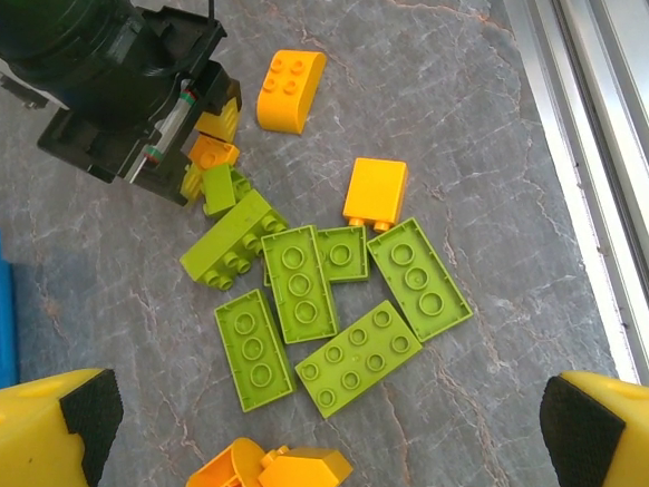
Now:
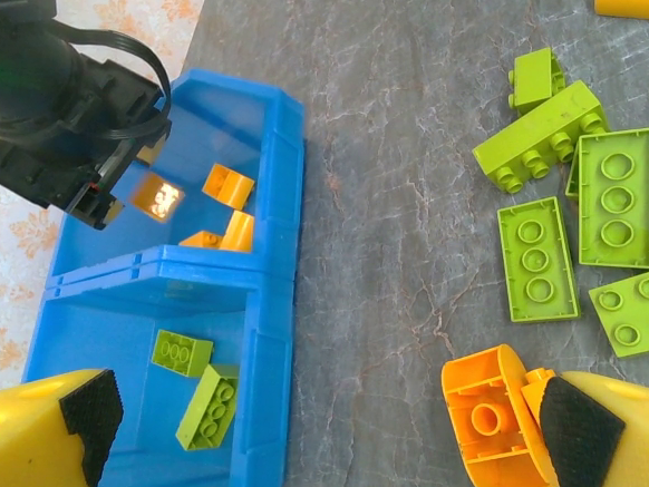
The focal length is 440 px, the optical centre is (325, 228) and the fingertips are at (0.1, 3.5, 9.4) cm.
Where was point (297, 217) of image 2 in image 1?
[7, 360]
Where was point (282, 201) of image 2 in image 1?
out of view
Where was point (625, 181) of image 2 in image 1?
[301, 268]
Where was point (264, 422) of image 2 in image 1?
out of view
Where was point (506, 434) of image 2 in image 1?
out of view
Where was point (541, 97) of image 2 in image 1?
[228, 205]
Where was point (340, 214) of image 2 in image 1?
[64, 342]
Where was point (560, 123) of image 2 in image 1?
[245, 227]
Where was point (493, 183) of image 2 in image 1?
[205, 285]
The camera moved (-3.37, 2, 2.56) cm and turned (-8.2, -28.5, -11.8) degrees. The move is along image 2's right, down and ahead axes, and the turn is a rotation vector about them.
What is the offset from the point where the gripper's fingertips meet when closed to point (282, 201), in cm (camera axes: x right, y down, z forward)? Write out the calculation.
In image 1: out of view, so can't triangulate
Depth by eye ≈ 33.3 cm
Right of the camera = (x - centre x) × depth / focal length = (282 - 325) × 33.3 / 440 = -3.3 cm
Down from the camera = (y - centre y) × depth / focal length = (201 - 228) × 33.3 / 440 = -2.0 cm
From the fingertips = (right, down, depth) - fingertips = (-3.3, -2.0, 33.3) - (0.1, 3.5, 9.4) = (-3.4, -5.5, 23.9) cm
Is that point where the fingertips would close? no
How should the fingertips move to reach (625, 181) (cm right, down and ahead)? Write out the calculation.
In image 1: (301, 268)
Lens distortion: small
With the camera's turn undone = (301, 268) rotated by (8.2, 28.5, 11.8) degrees = (530, 223)
Disparity in x = 530 - 625 = -95 px
Pixels from centre = 530 - 325 = 205 px
Depth = (focal length × move right - pixels from centre × move ahead) / disparity = (440 × (-3.37) - 205 × 2.56) / (-95) = (-1482.8 - 524.8) / (-95) = -2007.6 / (-95) = 21.1 cm
Right of the camera = (x - centre x) × depth / focal length = (625 - 325) × 21.1 / 440 = 14.4 cm
Down from the camera = (y - centre y) × depth / focal length = (181 - 228) × 21.1 / 440 = -2.3 cm
From the fingertips = (right, down, depth) - fingertips = (14.4, -2.3, 21.1) - (0.1, 3.5, 9.4) = (14.3, -5.8, 11.7) cm
Is that point where the fingertips would close? no
